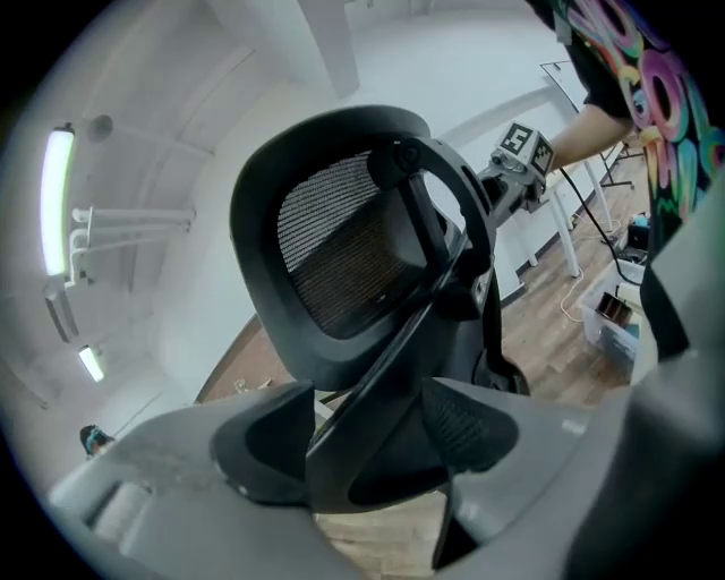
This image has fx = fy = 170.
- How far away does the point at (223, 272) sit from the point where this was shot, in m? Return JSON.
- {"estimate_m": 1.38}
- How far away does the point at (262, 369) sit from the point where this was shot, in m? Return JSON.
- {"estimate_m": 1.77}
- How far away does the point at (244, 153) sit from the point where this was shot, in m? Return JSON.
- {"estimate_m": 1.07}
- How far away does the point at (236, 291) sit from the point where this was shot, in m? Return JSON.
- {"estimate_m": 1.43}
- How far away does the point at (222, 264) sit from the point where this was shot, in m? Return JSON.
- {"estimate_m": 1.36}
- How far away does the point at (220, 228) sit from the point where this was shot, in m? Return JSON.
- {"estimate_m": 1.26}
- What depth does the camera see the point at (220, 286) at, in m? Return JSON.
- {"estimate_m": 1.42}
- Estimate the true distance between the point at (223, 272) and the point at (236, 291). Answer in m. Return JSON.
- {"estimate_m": 0.23}
